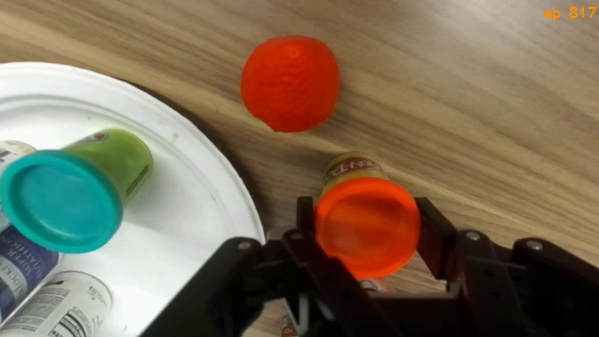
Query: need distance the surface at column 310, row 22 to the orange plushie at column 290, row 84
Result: 0.051m
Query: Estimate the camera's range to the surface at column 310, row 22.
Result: 0.171m
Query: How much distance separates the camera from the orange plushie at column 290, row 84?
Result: 0.140m
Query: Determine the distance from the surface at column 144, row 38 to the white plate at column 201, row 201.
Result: 0.096m
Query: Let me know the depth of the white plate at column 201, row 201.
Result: 0.212m
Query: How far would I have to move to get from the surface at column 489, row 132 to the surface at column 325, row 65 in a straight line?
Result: 0.110m
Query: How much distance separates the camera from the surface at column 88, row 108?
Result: 0.177m
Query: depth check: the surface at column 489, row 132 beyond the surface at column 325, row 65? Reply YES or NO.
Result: YES
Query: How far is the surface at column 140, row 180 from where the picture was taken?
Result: 0.184m
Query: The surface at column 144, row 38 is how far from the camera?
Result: 0.175m
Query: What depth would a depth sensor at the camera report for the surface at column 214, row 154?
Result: 0.179m
